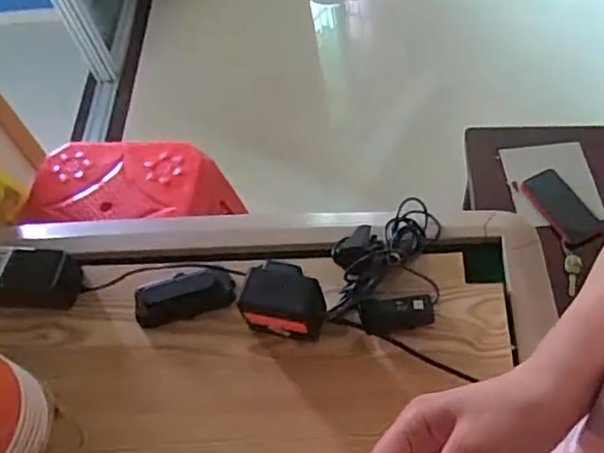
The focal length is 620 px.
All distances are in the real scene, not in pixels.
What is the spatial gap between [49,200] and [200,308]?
1.724 ft

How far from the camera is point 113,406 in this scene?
673mm

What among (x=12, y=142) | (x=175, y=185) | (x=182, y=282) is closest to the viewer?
(x=182, y=282)

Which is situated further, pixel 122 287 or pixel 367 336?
pixel 122 287

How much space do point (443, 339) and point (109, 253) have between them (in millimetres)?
416

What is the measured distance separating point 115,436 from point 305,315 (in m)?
0.230

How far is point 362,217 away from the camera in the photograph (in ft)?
2.535

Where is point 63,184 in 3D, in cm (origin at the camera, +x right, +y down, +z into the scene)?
(-40.0, -6.7, 113.1)

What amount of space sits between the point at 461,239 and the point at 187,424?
0.367m

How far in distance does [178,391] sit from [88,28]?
180.8cm

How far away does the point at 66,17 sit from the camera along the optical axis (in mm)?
2174

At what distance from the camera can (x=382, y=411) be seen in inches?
24.21

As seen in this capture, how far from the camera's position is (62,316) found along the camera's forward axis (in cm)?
74.0

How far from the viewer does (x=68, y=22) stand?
2.201 meters

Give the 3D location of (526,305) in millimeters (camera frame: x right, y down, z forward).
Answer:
(251, 88, 658)

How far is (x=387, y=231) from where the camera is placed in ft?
2.371

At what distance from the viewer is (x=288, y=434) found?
2.030ft

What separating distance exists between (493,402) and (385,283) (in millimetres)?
343

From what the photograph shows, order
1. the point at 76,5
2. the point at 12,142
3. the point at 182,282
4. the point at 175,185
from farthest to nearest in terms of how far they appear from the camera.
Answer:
the point at 76,5
the point at 12,142
the point at 175,185
the point at 182,282

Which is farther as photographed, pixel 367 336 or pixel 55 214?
pixel 55 214

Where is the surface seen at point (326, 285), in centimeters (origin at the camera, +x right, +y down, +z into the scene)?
(2.9, 6.8, 70.0)

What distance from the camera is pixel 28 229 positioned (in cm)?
86.5
